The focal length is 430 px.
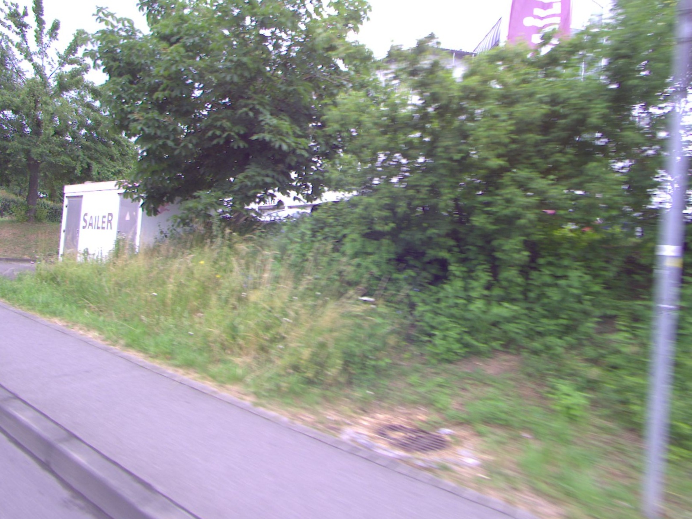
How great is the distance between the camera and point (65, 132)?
16896mm

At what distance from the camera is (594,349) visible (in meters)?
4.82

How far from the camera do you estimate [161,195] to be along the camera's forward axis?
10.5m

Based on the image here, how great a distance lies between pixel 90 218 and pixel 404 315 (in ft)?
38.9

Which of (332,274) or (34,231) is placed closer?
(332,274)

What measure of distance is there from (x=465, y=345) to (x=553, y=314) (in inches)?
44.6

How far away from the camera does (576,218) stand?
16.3 feet

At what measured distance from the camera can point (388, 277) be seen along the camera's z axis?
6.44 m

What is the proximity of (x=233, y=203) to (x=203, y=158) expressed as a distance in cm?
288

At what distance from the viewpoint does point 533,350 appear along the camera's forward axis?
5109 mm

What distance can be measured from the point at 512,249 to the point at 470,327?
41.6 inches

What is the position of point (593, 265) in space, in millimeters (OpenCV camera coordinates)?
(3162, 77, 5440)

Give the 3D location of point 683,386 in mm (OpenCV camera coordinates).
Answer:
(3158, 1139, 3953)

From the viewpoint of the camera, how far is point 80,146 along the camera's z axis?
17.6 metres

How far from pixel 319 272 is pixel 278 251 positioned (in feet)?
4.22

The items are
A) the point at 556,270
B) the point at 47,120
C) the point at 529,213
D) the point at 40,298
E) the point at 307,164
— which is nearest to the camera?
the point at 529,213

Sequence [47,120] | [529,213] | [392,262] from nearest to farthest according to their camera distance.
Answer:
1. [529,213]
2. [392,262]
3. [47,120]

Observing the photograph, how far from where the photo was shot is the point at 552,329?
5.08 m

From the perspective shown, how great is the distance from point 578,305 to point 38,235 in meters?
18.3

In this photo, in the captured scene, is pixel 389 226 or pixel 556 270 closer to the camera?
pixel 556 270

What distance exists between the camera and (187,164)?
33.3 ft

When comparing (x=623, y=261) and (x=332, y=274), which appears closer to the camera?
(x=623, y=261)

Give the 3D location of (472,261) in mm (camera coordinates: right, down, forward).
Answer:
(1920, 28, 6474)
